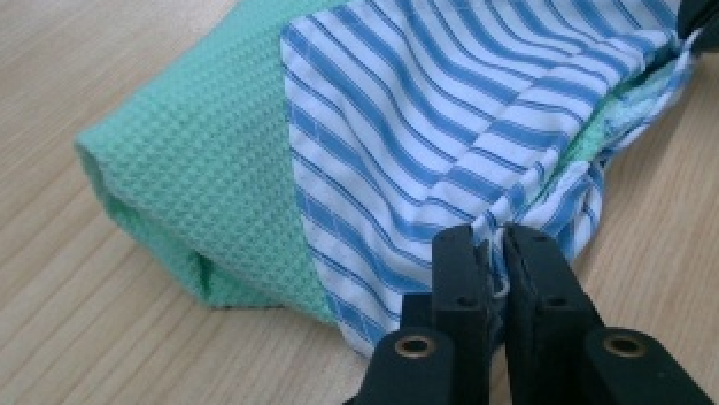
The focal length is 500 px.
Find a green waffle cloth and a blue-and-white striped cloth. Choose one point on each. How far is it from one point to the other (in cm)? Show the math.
Green waffle cloth: pixel (184, 153), depth: about 9.8 cm
Blue-and-white striped cloth: pixel (451, 79), depth: about 14.4 cm
Difference across the image: about 6.1 cm
Depth difference = 14.4 - 9.8 = 4.6 cm
Distance = sqrt(difference across the image^2 + depth difference^2) = sqrt(6.1^2 + 4.6^2) = 7.6 cm
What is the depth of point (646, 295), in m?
0.126
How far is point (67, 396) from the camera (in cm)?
12.0
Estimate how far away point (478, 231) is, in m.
0.103
